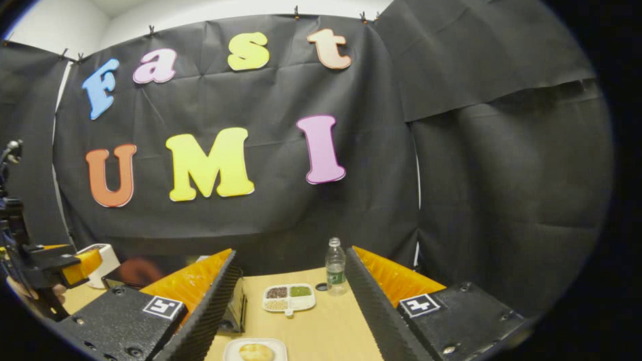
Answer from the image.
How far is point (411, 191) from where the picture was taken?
90.7 cm
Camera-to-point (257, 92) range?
78.9 cm
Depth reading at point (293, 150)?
80.7 cm
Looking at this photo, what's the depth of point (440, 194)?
78.7 cm
